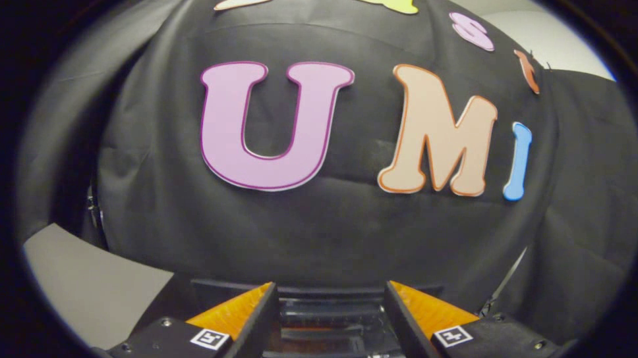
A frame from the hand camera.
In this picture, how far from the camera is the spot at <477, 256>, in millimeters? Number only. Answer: 495
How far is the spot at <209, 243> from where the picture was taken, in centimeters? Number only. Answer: 43
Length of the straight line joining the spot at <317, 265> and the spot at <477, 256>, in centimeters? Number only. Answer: 50
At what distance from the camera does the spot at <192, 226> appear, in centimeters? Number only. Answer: 41
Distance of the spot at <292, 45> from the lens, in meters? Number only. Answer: 0.34
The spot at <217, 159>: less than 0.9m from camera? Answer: Yes
